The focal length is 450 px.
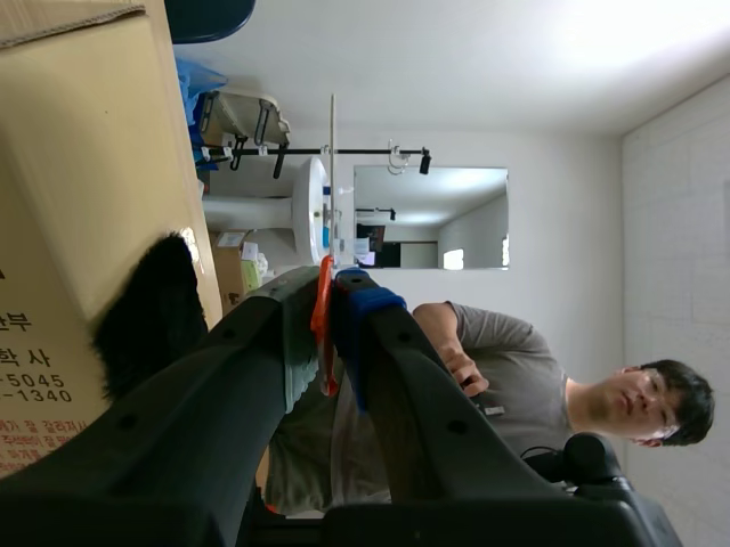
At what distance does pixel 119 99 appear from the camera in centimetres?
15.4

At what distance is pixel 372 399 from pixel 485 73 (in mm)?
2011

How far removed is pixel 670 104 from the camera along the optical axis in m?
2.048

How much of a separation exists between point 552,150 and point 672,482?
1743mm

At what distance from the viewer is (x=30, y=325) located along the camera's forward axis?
140mm

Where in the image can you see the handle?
(325,331)

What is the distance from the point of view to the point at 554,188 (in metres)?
2.446

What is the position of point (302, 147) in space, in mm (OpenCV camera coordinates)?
(-376, -669, 2423)

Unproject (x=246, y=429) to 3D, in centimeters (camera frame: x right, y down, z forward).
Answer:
(-2.4, 3.0, 8.5)

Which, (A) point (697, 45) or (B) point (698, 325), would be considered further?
(B) point (698, 325)

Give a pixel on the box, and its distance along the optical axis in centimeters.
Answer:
(80, 171), 13.4 centimeters

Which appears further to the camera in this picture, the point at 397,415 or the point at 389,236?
the point at 389,236

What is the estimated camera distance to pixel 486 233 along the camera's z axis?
8.674 ft

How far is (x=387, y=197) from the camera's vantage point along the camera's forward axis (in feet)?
9.205

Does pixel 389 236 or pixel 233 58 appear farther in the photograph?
pixel 389 236

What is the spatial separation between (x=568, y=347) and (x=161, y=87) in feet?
8.417

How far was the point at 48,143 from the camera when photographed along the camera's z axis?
12.0cm

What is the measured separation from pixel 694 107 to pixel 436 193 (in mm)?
1321

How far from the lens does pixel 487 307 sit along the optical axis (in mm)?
2458
